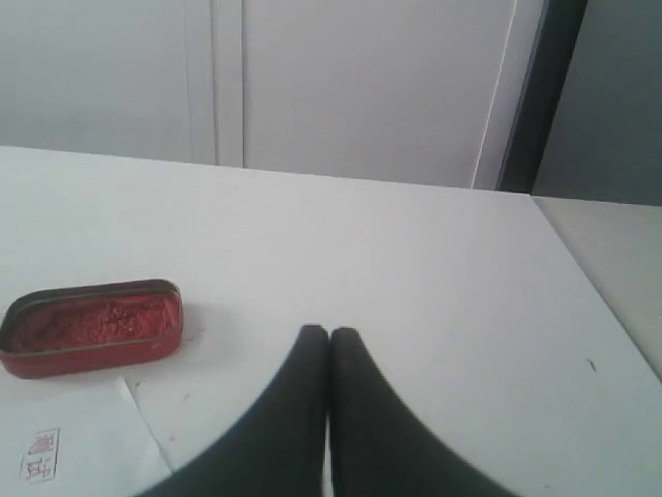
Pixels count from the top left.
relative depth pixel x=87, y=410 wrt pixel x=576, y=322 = -11.4 cm.
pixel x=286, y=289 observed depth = 50.4 cm.
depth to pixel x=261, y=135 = 89.2 cm.
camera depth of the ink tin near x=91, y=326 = 42.2 cm.
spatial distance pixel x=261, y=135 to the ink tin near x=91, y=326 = 53.4 cm.
